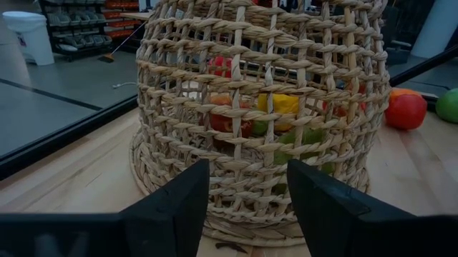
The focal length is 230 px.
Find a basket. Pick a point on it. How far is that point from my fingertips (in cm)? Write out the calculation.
Where the fingertips would meet: at (252, 170), depth ≈ 11.0 cm
Basket: at (303, 83), depth ≈ 18.2 cm
Ahead = object depth - fingertip depth = 18.2 - 11.0 = 7.2 cm
Right of the fingertips ≈ 4.7 cm
Down from the fingertips ≈ -5.6 cm
Total distance = √(ahead² + right² + down²) = √(7.2² + 4.7² + (-5.6)²) = 10.3 cm
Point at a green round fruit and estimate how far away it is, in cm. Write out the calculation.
Pixel: (447, 102)
Edges: (446, 93), (446, 121)
Apparent size = 121 - 93 = 28 px
Physical size ≈ 7.0 cm
Distance from the camera = focal length · physical size / apparent size = 230 · 7.0 / 28 = 57.5 cm
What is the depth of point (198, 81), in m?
0.19
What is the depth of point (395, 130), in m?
0.52
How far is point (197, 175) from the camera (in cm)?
8.5
